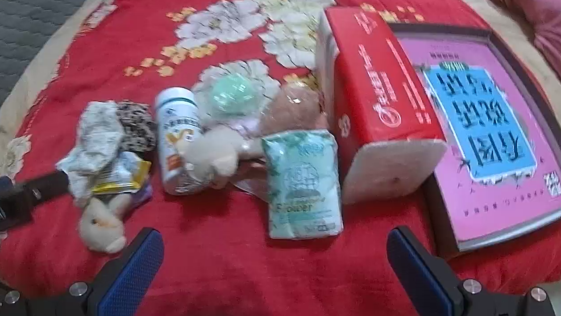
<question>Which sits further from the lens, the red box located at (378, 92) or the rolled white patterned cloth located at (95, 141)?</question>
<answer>the rolled white patterned cloth</answer>
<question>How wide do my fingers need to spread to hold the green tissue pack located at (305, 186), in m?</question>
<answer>approximately 0.052 m</answer>
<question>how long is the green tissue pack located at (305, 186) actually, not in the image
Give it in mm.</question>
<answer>approximately 79 mm</answer>
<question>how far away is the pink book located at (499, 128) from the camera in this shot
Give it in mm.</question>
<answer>approximately 236 mm</answer>
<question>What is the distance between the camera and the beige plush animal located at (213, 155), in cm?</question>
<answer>approximately 20.5 cm</answer>
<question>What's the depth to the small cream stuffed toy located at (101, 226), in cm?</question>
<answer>approximately 21.6 cm</answer>
